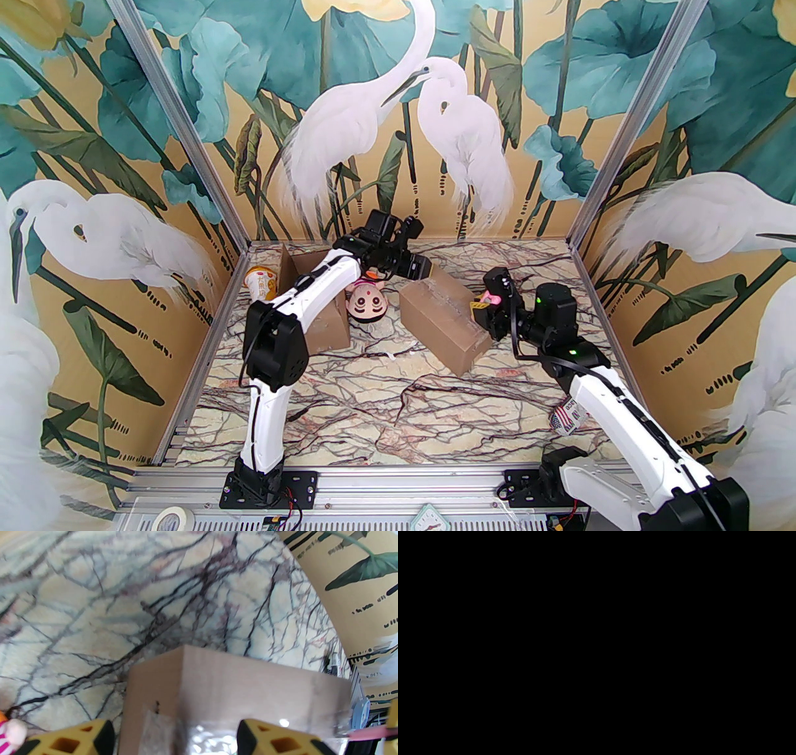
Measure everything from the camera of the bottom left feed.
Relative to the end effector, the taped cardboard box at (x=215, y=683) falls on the right.
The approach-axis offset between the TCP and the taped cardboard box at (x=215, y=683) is 1.2 in.
